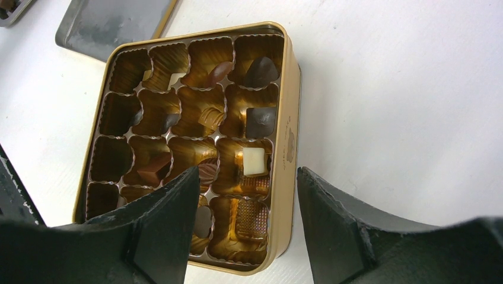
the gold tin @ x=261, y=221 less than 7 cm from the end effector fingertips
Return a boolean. false
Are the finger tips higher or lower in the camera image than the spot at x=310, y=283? higher
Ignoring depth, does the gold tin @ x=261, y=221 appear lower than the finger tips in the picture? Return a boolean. true
